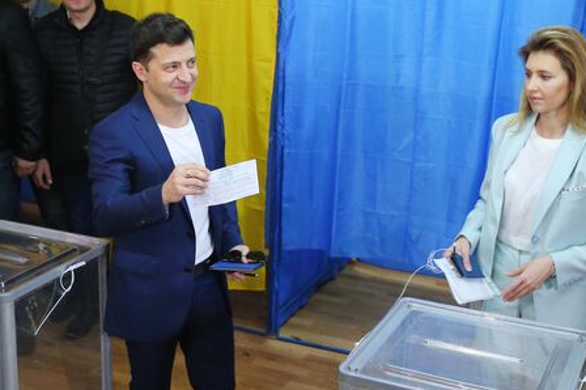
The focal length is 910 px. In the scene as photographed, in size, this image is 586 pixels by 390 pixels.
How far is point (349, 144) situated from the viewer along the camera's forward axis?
3644 millimetres

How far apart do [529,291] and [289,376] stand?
1.51m

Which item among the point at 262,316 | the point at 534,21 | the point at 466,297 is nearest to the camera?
the point at 466,297

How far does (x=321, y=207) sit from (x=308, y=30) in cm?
73

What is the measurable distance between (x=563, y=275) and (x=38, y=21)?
235 cm

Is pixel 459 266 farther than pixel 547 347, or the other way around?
pixel 459 266

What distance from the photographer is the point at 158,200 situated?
2290 mm

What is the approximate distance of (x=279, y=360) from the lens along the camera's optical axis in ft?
12.7

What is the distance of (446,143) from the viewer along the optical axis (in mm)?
3451

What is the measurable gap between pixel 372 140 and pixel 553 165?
119 cm

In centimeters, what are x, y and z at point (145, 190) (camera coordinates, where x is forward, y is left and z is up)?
(232, 38, 1)

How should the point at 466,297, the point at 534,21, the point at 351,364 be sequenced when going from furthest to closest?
the point at 534,21 → the point at 466,297 → the point at 351,364

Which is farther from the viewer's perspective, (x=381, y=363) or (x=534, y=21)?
(x=534, y=21)

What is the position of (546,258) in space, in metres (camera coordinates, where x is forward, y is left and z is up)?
(2.45, -0.68, -0.17)

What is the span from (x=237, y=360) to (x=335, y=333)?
51 cm

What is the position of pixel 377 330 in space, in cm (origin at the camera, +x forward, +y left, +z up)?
(202, -19, -30)

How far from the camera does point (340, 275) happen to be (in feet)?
15.9

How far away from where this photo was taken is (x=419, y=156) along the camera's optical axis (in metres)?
3.51

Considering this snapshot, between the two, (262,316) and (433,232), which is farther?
(262,316)

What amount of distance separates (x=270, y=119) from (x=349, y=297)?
120 centimetres

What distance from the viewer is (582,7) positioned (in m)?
3.11

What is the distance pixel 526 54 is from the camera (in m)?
2.57

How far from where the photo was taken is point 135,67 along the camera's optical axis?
2.44m
